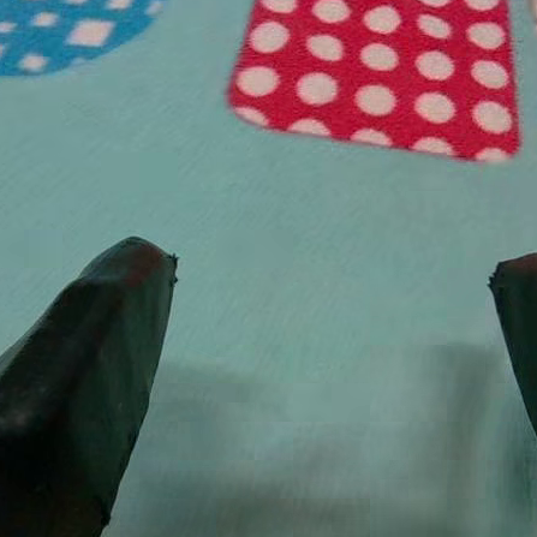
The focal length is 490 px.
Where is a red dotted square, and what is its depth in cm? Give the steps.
Position in the image: (383, 57)
Endpoints: (242, 47), (512, 66)
Span in the image = √((512 - 242)² + (66 - 47)²) = 271 px
Real span ≈ 13.5 cm
Depth = focal length · real span / span in the image = 490 · 13.5 / 271 = 24.4 cm
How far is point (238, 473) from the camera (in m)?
0.14
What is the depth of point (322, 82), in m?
0.23
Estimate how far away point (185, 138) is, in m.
0.20
